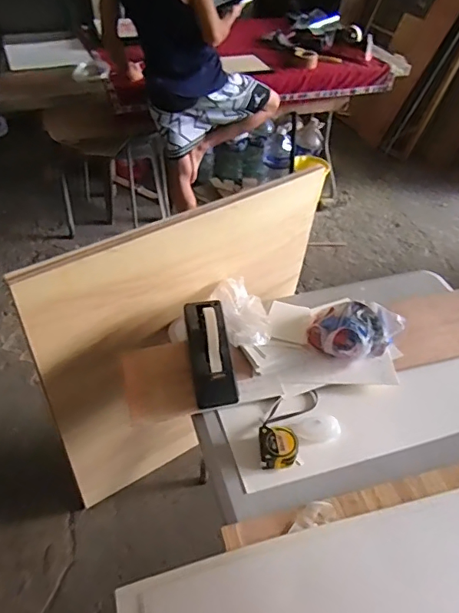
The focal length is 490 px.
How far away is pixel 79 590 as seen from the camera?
1.349 metres

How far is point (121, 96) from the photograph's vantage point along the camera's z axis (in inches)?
82.34

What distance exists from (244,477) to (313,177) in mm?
644

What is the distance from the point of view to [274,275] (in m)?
1.249

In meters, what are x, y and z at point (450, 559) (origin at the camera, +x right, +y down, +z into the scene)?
(0.317, 0.362, 0.700)

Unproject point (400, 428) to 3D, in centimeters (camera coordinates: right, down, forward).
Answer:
(31.8, 22.7, 91.0)

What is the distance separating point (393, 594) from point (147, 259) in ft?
2.161

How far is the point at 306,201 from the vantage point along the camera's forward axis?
3.652ft

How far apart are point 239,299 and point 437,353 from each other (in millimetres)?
435

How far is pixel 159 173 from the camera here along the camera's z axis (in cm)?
248.8

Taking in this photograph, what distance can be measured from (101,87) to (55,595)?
1.872 meters

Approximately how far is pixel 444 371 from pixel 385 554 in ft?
1.413

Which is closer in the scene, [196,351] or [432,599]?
[432,599]

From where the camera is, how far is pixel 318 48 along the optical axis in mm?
2447

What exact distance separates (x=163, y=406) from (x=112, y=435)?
0.405 m

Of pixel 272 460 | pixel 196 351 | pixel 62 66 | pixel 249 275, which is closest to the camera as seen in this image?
pixel 272 460

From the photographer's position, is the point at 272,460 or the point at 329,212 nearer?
the point at 272,460

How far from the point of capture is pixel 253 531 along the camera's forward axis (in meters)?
0.754

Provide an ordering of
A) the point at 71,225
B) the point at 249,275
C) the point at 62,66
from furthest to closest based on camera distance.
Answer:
the point at 71,225 > the point at 62,66 > the point at 249,275

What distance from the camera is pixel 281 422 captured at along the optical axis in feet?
2.901

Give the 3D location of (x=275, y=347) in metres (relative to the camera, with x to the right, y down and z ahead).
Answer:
(0.092, 0.083, 0.984)

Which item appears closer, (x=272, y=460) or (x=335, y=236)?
(x=272, y=460)

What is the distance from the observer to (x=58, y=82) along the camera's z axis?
2063 millimetres
